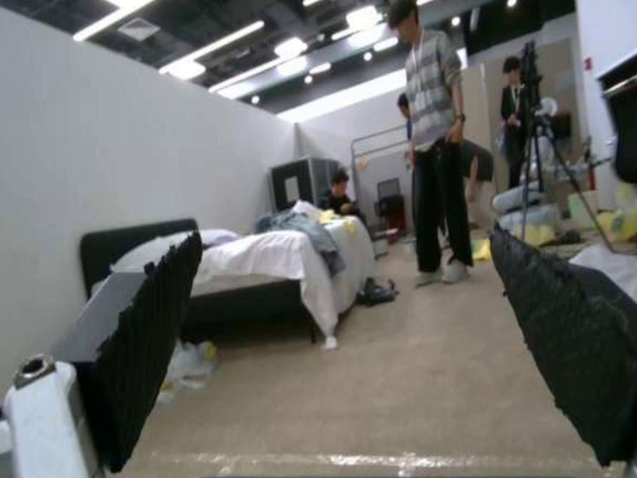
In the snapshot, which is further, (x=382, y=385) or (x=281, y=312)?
(x=281, y=312)

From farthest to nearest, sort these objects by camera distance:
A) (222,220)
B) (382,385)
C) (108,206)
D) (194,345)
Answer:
1. (222,220)
2. (108,206)
3. (194,345)
4. (382,385)

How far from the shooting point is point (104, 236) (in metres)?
3.041

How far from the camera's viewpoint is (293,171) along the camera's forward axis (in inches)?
225.27

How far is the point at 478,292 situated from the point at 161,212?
9.990 ft

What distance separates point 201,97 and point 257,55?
11.523ft

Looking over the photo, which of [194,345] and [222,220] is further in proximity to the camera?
[222,220]

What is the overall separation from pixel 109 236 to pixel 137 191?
1.687 feet

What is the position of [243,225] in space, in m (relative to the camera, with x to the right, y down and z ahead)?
(-1.053, -0.146, 4.965)

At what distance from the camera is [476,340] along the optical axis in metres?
1.743

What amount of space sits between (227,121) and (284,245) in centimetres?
319.7

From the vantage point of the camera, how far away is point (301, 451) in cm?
124.1

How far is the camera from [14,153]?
2.555 metres

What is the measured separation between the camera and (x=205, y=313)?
8.378ft

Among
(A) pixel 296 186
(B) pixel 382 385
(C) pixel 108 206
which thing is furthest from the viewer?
(A) pixel 296 186

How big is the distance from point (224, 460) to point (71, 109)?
9.240 feet

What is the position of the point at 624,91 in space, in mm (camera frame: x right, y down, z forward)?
(1518, -547, 1759)

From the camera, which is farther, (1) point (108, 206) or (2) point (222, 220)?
(2) point (222, 220)

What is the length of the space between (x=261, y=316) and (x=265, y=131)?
157.25 inches

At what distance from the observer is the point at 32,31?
9.152ft

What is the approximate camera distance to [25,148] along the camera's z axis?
2619mm

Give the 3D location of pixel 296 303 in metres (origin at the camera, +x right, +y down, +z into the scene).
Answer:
(-0.143, 0.310, 2.286)

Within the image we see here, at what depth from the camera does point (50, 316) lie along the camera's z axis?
2603 mm
